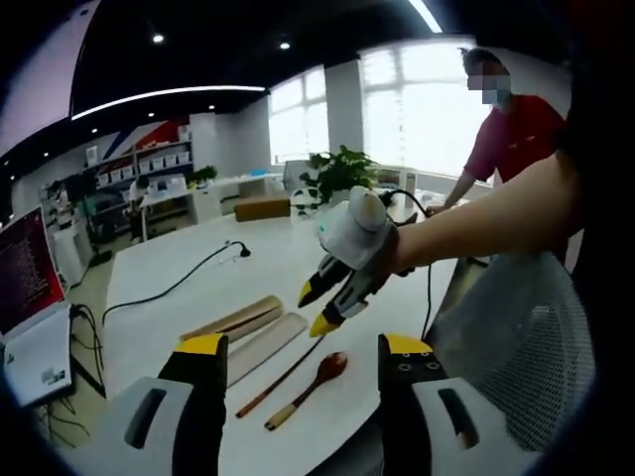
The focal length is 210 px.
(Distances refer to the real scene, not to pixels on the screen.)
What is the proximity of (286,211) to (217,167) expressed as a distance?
484.9 cm

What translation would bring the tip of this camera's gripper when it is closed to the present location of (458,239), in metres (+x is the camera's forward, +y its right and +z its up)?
(0.053, 0.157, 0.052)

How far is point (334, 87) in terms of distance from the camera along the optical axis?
2.47 meters

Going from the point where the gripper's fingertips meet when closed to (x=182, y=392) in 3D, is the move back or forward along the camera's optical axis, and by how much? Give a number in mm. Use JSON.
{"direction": "back", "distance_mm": 75}

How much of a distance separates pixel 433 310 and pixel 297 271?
0.38 metres

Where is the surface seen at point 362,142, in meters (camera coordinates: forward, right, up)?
(2.512, 0.707, 1.311)

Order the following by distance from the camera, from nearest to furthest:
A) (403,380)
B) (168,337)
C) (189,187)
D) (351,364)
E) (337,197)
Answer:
(403,380) → (351,364) → (168,337) → (337,197) → (189,187)

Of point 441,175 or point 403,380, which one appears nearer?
point 403,380

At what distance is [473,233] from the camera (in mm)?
165

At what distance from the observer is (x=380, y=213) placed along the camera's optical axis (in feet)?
0.60

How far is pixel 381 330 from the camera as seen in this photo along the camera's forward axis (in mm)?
370

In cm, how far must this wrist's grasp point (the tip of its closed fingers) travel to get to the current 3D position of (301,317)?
31.7

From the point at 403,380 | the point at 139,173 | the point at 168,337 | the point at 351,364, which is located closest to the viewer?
the point at 403,380

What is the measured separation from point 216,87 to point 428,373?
4579 mm

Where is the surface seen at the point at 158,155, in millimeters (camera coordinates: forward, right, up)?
(3871, -3740, 2118)

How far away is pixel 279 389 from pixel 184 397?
282mm

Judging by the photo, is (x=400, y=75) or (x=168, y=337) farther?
(x=400, y=75)

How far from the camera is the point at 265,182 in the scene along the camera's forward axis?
3082 millimetres

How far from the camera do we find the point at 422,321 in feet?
1.23

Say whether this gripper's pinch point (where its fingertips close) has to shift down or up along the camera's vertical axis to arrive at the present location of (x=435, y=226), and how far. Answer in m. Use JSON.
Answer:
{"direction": "up", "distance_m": 0.066}

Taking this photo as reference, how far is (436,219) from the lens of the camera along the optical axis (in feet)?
0.65

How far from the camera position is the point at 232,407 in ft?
0.74

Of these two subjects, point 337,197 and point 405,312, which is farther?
point 337,197

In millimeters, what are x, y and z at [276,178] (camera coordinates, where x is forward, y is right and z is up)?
(3078, -506, 958)

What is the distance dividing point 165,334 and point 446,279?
737 millimetres

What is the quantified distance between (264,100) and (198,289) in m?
4.66

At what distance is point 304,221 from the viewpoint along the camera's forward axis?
1.00 metres
